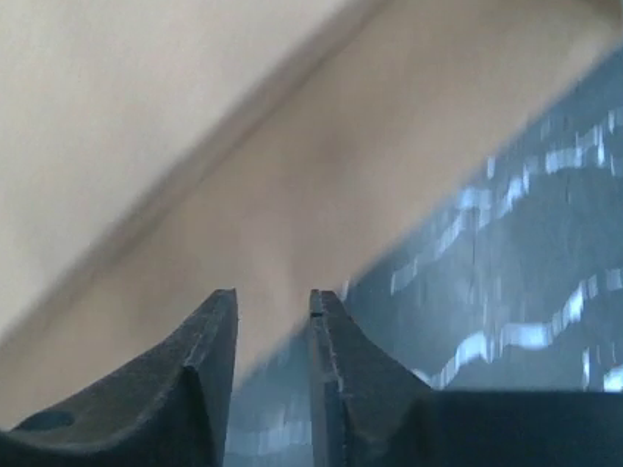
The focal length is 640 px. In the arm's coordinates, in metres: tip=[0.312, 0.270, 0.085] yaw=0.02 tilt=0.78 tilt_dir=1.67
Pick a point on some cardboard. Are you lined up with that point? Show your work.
Cardboard: at (22, 137)
Spot straight below the gripper: (290, 263)
Gap right in the picture ≈ -0.057 m
Gap up in the picture ≈ 0.039 m
Picture right, in the arm's axes = (cos(yaw), sin(yaw)) = (cos(0.02), sin(0.02)) = (1.000, 0.020)
Picture up, in the arm's axes = (-sin(yaw), cos(yaw)) = (-0.020, 1.000)
Move = gap right · picture right + gap up · picture up = -0.057 · (1.000, 0.020) + 0.039 · (-0.020, 1.000) = (-0.058, 0.038) m
New position = tip + move = (0.312, 0.270) + (-0.058, 0.038) = (0.254, 0.308) m
Distance to move = √((-0.058)² + 0.038²) = 0.069 m
Lined up (within 0.02 m)? 0.069 ≥ 0.02, so no
